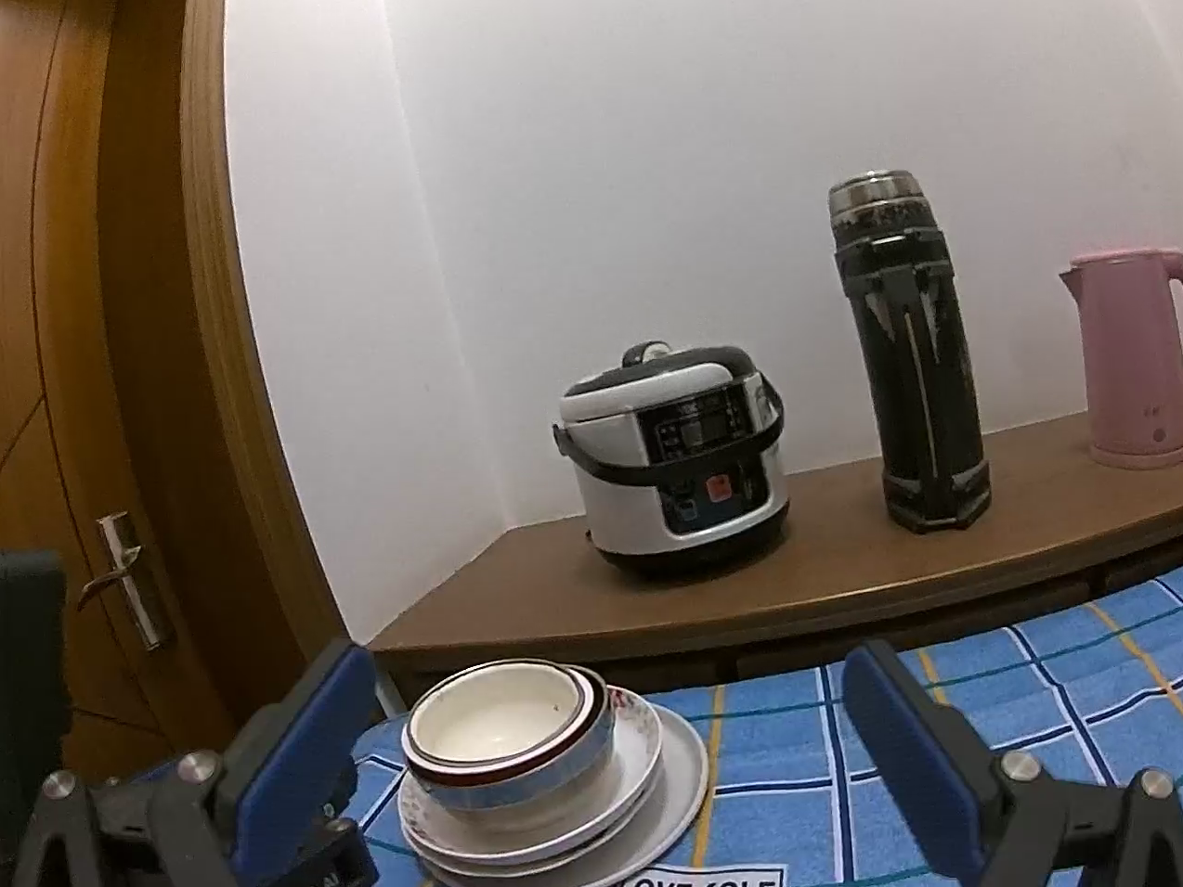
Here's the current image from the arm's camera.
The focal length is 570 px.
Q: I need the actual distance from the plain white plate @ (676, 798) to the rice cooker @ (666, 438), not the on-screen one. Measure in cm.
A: 29.4 cm
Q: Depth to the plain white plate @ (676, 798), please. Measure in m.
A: 0.309 m
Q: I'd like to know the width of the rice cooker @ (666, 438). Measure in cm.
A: 20.2 cm
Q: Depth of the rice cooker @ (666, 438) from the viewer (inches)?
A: 19.3 in
